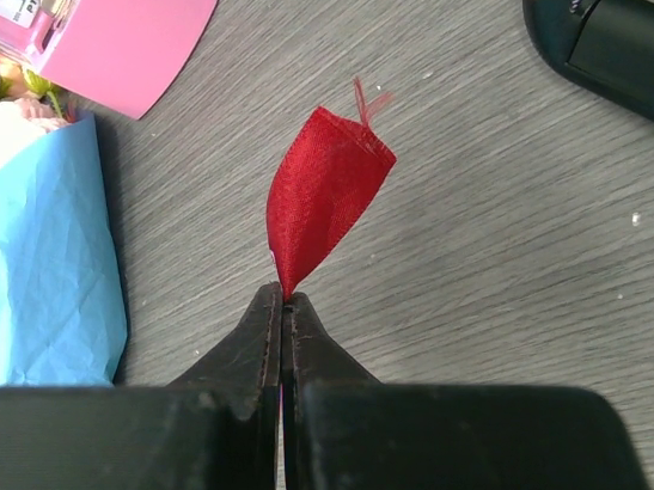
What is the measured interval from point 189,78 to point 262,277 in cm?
12.7

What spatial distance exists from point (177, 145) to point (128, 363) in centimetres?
13.7

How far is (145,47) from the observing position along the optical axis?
0.895 ft

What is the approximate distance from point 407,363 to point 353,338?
26 mm

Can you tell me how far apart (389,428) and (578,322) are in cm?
16.0

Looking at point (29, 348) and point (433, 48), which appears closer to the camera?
point (433, 48)

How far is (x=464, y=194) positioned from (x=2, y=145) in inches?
11.36

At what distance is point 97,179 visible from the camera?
0.303 m

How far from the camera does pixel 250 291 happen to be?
25.5 centimetres

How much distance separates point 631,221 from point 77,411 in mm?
174

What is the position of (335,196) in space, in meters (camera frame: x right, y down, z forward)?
(0.002, -0.012, 0.131)

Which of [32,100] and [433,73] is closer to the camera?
[433,73]

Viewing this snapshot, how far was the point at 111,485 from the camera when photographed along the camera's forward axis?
30mm

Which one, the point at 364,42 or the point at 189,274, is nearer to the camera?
the point at 364,42

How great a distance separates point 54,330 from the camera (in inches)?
10.62

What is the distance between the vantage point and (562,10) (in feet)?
0.521

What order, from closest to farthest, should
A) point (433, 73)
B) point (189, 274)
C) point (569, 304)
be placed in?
point (569, 304), point (433, 73), point (189, 274)

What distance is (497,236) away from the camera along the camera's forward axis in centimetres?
18.9

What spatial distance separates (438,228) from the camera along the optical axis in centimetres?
20.2

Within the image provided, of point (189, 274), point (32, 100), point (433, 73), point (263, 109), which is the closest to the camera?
point (433, 73)

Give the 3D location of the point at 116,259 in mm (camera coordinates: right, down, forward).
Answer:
(-132, 9, 315)

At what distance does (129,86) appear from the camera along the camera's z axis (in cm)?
28.9

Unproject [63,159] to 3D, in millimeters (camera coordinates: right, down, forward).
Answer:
(-148, -48, 280)
